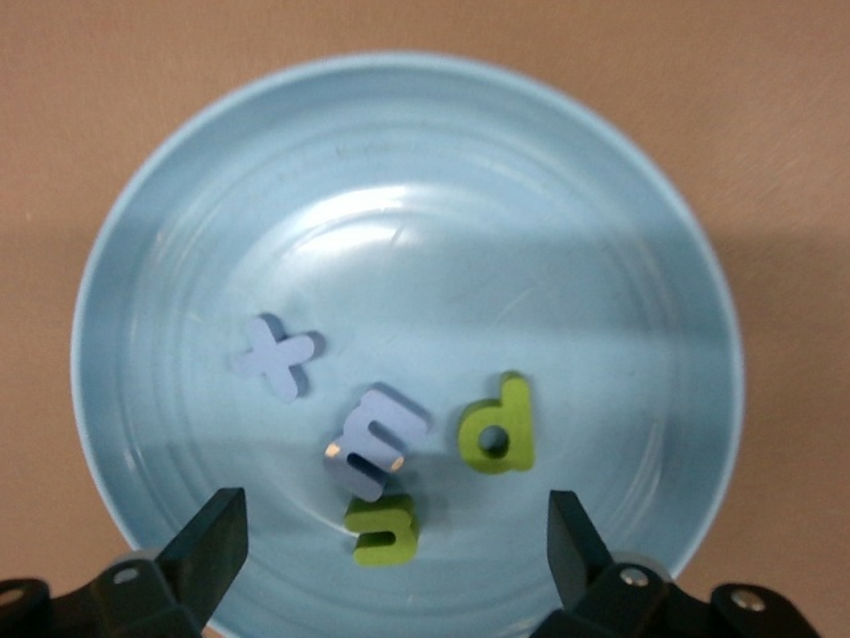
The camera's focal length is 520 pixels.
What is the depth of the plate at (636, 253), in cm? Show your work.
Physical size ~ 19.3 cm
Edge pixels: (72, 346), (740, 346)
Size in the image = 740 - 72 = 668 px
Distance from the camera = focal length * physical size / size in the image = 520 * 19.3 / 668 = 15.0 cm
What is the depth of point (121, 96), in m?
0.17
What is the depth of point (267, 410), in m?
0.18
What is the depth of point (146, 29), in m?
0.16
